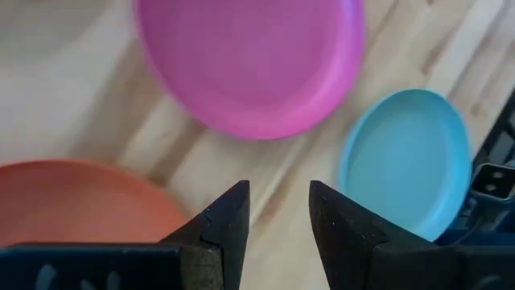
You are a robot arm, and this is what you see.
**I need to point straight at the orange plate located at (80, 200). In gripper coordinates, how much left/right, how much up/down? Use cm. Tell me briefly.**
Move the gripper 15 cm left and 5 cm down.

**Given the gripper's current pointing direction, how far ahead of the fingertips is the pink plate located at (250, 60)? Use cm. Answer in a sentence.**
The forward distance from the fingertips along the approach axis to the pink plate located at (250, 60) is 15 cm.

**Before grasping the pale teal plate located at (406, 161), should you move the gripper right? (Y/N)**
Y

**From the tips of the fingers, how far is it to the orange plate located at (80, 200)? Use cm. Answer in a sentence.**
The Euclidean distance from the gripper fingertips to the orange plate located at (80, 200) is 17 cm.

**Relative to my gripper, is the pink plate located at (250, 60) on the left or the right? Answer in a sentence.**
Compared with the jaws, the pink plate located at (250, 60) is off to the left.

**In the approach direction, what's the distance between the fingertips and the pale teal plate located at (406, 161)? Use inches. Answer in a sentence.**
Measured along the approach axis, the fingertips are short of the pale teal plate located at (406, 161) by 7 in.

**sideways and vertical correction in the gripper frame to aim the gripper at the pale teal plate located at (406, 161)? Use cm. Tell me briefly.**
Move 16 cm right and 7 cm down.

